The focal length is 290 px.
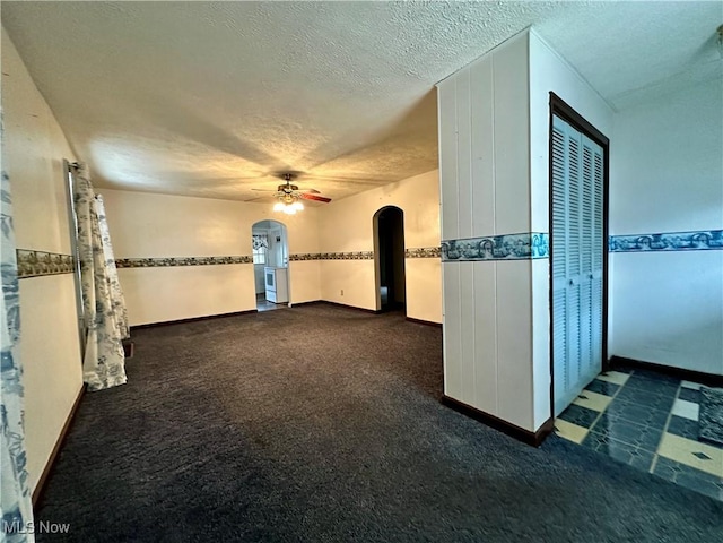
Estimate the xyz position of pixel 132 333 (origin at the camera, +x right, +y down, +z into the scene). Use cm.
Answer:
(-363, 98, 466)

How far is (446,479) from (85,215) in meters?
3.48

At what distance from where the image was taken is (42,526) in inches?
49.8

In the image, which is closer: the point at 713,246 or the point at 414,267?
the point at 713,246

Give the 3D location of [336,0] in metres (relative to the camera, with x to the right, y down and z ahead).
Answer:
(-0.12, -1.26, 1.37)

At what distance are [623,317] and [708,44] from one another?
2.05 meters

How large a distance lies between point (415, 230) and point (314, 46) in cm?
334

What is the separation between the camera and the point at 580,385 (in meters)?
2.24

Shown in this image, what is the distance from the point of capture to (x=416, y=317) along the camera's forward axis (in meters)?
4.85

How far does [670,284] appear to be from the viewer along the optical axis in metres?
2.46

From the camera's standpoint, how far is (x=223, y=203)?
18.7ft

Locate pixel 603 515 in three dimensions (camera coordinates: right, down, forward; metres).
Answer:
(1.02, 1.02, 1.23)

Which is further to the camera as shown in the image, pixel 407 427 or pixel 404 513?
pixel 407 427

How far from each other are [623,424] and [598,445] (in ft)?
1.13

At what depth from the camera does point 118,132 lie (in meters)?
2.70

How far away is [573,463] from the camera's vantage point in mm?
1535

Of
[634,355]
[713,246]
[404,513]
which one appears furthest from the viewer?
[634,355]

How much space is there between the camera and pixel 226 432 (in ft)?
6.26

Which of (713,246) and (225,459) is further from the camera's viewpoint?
(713,246)

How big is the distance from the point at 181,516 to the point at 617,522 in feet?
6.07

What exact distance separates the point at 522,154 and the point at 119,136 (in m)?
3.44

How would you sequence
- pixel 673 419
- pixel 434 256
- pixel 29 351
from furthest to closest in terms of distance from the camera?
pixel 434 256, pixel 673 419, pixel 29 351

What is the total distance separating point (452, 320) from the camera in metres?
2.07
